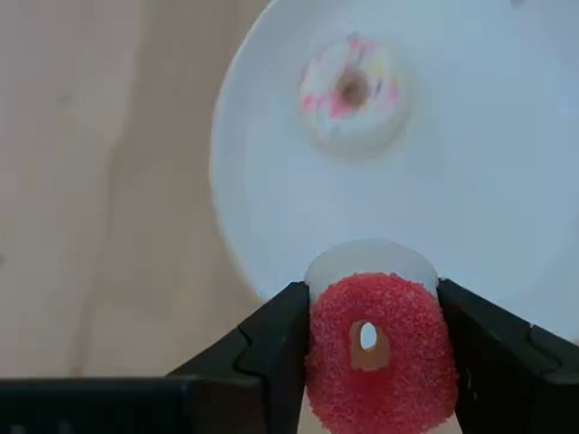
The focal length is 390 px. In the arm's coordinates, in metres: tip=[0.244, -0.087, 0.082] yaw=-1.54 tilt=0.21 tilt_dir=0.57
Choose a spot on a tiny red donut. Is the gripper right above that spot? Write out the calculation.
Tiny red donut: pixel (378, 353)
Where the gripper would land: (366, 288)
Gap right in the image ≈ 0.003 m
Gap up in the image ≈ -0.005 m
Image right, in the arm's axes = (cos(yaw), sin(yaw)) = (cos(-1.54), sin(-1.54)) = (0.031, -1.000)
Image up, in the arm's axes = (-sin(yaw), cos(yaw)) = (1.000, 0.031)
Move = gap right × image right + gap up × image up = 0.003 × (0.031, -1.000) + (-0.005) × (1.000, 0.031) = (-0.005, -0.003) m
New position = tip + move = (0.244, -0.087) + (-0.005, -0.003) = (0.239, -0.090) m
Length of the move = √((-0.005)² + (-0.003)²) = 0.006 m
Lined up (within 0.02 m)? 0.006 < 0.02, so yes
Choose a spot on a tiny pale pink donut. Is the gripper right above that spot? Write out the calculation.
Tiny pale pink donut: pixel (352, 89)
Where the gripper would land: (366, 288)
Gap right in the image ≈ -0.008 m
Gap up in the image ≈ 0.065 m
Image right, in the arm's axes = (cos(yaw), sin(yaw)) = (cos(-1.54), sin(-1.54)) = (0.031, -1.000)
Image up, in the arm's axes = (-sin(yaw), cos(yaw)) = (1.000, 0.031)
Move = gap right × image right + gap up × image up = -0.008 × (0.031, -1.000) + 0.065 × (1.000, 0.031) = (0.065, 0.010) m
New position = tip + move = (0.244, -0.087) + (0.065, 0.010) = (0.309, -0.077) m
Length of the move = √(0.065² + 0.010²) = 0.066 m
Lined up (within 0.02 m)? 0.066 ≥ 0.02, so no
